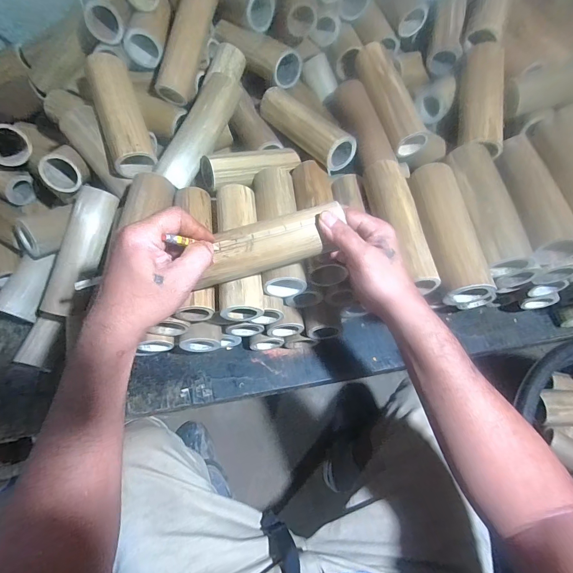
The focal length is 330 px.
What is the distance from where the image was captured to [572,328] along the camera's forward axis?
60.1cm

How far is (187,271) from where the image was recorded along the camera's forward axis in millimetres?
281

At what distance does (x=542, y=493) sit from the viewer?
11.27 inches

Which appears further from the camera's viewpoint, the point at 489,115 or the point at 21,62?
the point at 21,62

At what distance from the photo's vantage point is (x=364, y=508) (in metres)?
0.501

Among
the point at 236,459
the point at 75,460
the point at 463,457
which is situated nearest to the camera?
the point at 75,460

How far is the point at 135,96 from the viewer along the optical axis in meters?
0.503

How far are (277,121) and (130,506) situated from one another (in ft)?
1.939

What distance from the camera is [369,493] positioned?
516 mm

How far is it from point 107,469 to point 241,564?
0.305 metres

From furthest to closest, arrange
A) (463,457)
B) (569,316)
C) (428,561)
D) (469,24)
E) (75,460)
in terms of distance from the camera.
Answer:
(569,316) → (469,24) → (428,561) → (463,457) → (75,460)

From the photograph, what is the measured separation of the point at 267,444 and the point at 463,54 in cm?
97.5

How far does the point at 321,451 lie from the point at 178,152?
0.831 metres

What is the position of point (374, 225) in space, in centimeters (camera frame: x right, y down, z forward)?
(9.0, -6.2, 34.0)

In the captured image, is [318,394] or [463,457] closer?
[463,457]

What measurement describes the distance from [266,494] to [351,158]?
87.5 centimetres

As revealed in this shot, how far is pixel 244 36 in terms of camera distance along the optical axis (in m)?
0.542

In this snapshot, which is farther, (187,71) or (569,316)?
(569,316)

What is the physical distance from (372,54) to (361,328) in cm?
42.5

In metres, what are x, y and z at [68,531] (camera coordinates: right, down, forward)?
(-0.155, 0.174, 0.238)

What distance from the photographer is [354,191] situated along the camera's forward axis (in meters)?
0.464

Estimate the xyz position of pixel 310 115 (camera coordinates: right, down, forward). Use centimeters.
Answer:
(3.4, -24.2, 47.3)

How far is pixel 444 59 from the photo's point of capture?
0.527m
